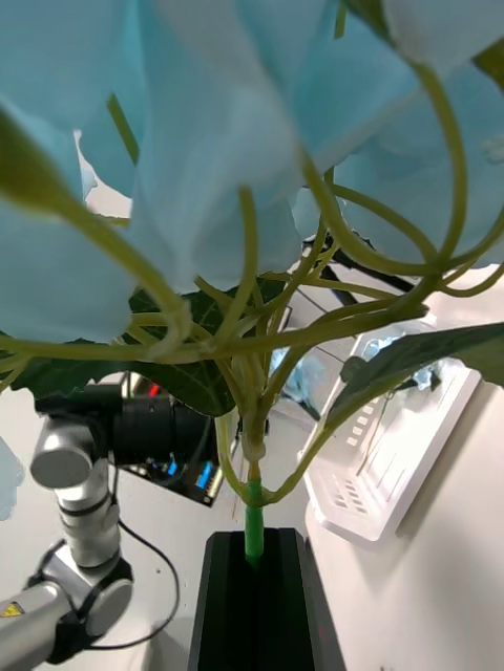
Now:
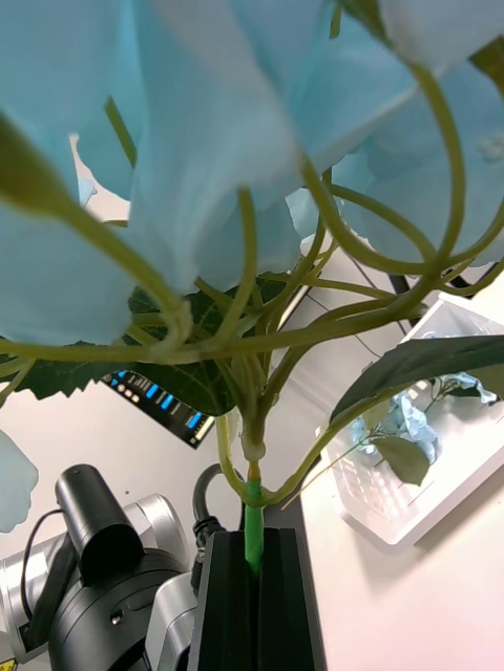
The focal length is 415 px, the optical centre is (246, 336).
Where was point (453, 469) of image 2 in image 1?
[414, 456]
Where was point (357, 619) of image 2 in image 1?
[366, 621]
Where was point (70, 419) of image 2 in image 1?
hidden
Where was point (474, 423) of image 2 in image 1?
[422, 410]
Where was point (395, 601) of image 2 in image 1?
[391, 593]
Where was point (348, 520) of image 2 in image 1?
[331, 527]
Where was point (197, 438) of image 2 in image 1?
[211, 497]
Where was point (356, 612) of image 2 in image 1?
[364, 616]
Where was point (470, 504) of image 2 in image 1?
[433, 484]
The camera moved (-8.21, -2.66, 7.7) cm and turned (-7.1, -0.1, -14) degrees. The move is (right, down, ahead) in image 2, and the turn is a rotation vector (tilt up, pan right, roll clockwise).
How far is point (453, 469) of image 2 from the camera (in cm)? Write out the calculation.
In image 1: (414, 456)
Lens distortion: small
Without the rotation = (414, 456) rotated by (7.1, 0.1, 14) degrees = (382, 438)
Shift in x = 382 − 453 = -71 px
Pixels from centre = 382 − 246 = 136 px
Depth = (focal length × move right − pixels from centre × move ahead) ÷ shift = (415 × (-8.21) − 136 × 7.7) ÷ (-71) = (-3407.15 − 1047.2) ÷ (-71) = -4454.35 ÷ (-71) = 62.7 cm
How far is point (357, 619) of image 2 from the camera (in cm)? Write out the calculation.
In image 1: (366, 621)
Lens distortion: too large to triangulate
Depth by eye ≈ 60.7 cm
